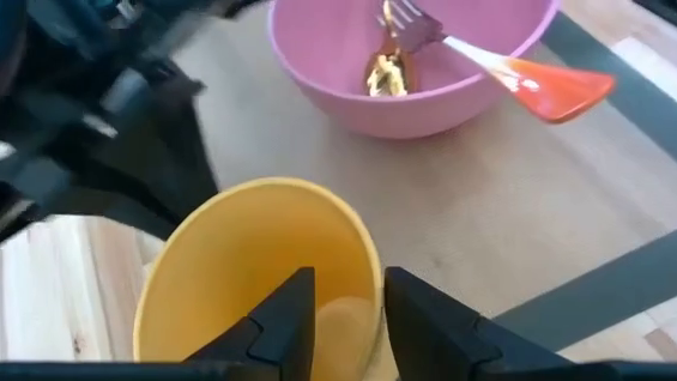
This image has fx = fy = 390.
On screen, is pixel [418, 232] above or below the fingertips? above
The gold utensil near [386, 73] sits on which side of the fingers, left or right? right
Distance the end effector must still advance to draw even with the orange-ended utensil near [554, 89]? about 3.8 centimeters
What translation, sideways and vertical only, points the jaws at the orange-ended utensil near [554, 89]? right: 6.8 centimeters and up: 5.2 centimeters
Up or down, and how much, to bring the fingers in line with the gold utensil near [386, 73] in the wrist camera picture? up: 5.8 centimeters
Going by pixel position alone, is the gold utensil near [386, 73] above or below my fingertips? above
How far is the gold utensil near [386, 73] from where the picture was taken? about 24.5 centimeters
